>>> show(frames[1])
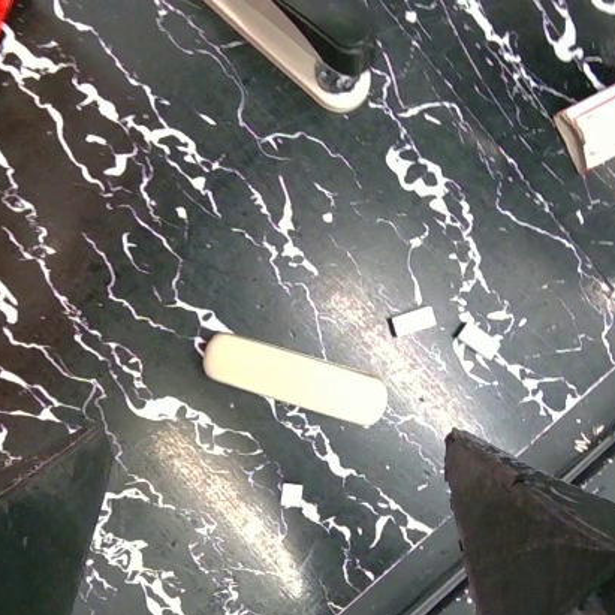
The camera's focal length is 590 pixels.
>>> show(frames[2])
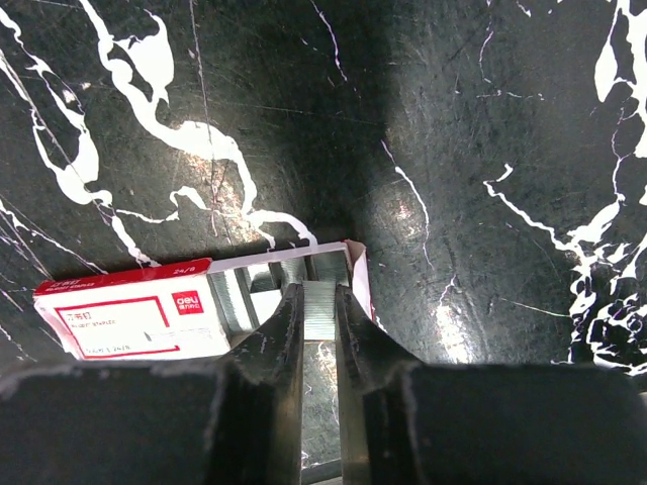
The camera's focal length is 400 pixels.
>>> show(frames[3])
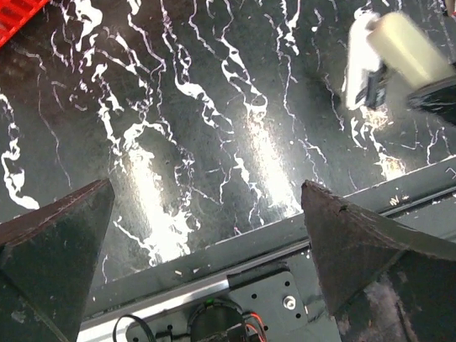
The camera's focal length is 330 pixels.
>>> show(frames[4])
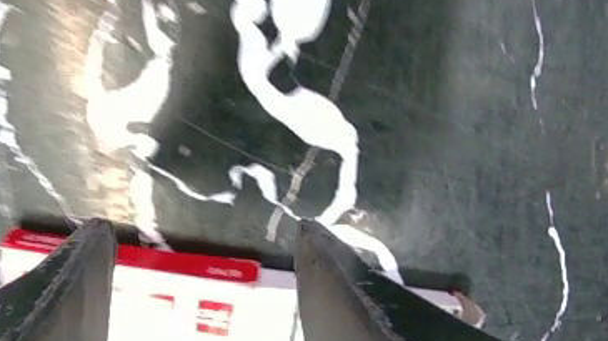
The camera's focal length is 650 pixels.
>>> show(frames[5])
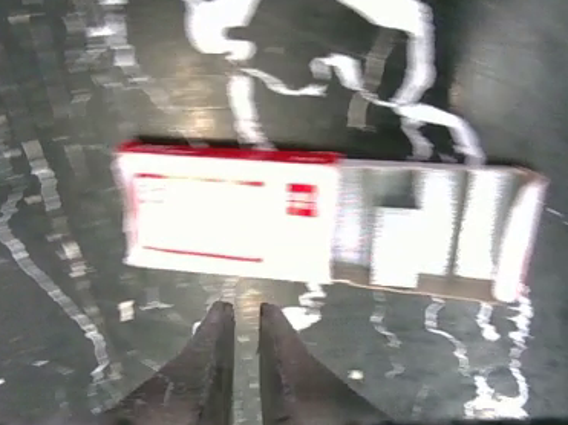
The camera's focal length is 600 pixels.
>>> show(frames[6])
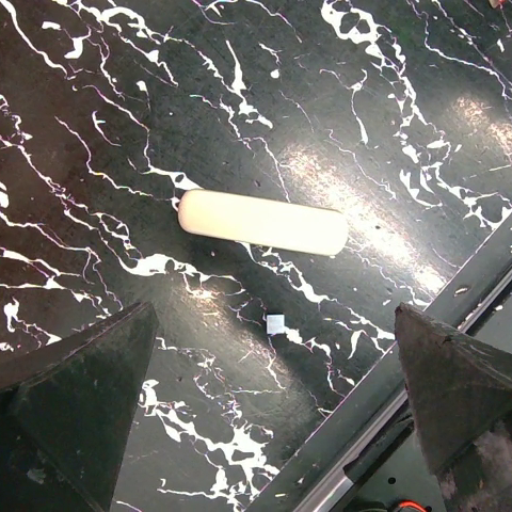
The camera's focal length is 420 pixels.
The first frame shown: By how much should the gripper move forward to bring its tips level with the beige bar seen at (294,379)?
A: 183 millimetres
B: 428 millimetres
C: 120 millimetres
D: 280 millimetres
C
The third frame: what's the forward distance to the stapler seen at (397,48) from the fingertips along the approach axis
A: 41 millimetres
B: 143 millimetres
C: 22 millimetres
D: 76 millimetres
B
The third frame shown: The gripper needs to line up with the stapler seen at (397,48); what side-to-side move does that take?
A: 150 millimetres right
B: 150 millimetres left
A
